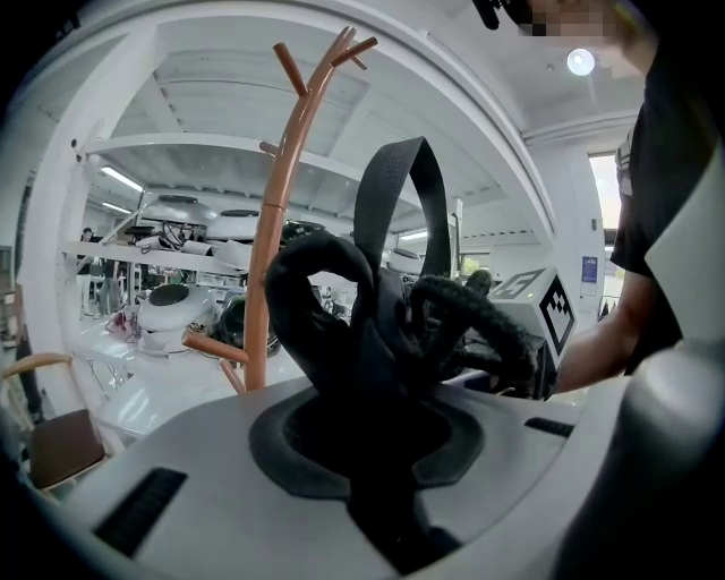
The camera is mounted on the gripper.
<question>Find the real distance, not the image one, between point [347, 186] and point [347, 176].</question>
<answer>4.3 inches or so.</answer>
<question>What's the length of the vector from point [312, 173] to point [212, 363]?</question>
<answer>About 35.2 inches, straight-line.</answer>
<question>Between point [312, 173] and point [347, 186], which is nearer the lens?</question>
<answer>Point [312, 173] is in front.</answer>
<question>distance camera point [331, 189]</question>
<answer>About 30.9 inches.</answer>
